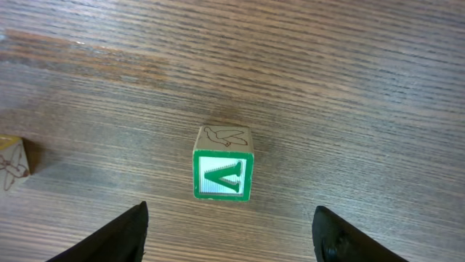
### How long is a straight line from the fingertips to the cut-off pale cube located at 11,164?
Approximately 0.139 m.

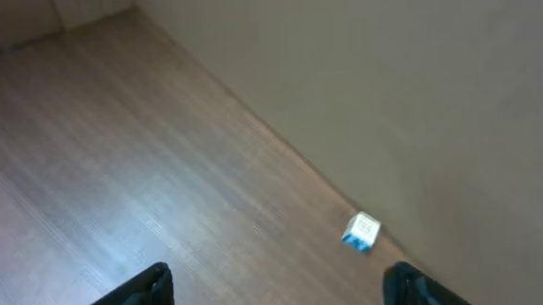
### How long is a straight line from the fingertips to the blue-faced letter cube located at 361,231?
Approximately 0.289 m.

